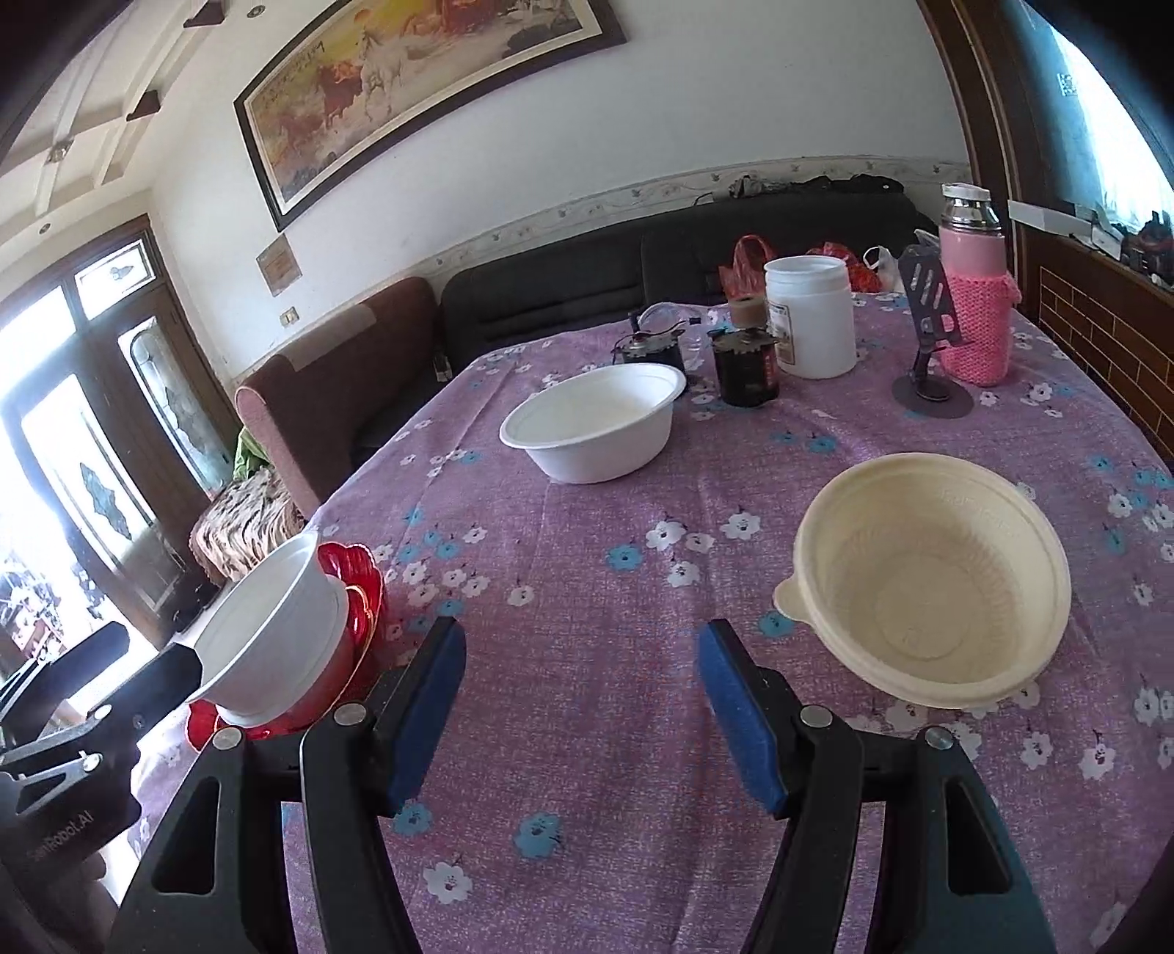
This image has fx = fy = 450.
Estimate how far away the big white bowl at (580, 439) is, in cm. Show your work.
Physical size ≈ 11.3 cm
Opposite edges: (527, 452), (675, 398)
Apparent size = √((675 - 527)² + (452 - 398)²) = 158 px
Distance = focal length × physical size / apparent size = 450 × 11.3 / 158 = 32.2 cm
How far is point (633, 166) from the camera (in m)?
1.29
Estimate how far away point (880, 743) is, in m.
0.07
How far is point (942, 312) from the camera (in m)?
0.26
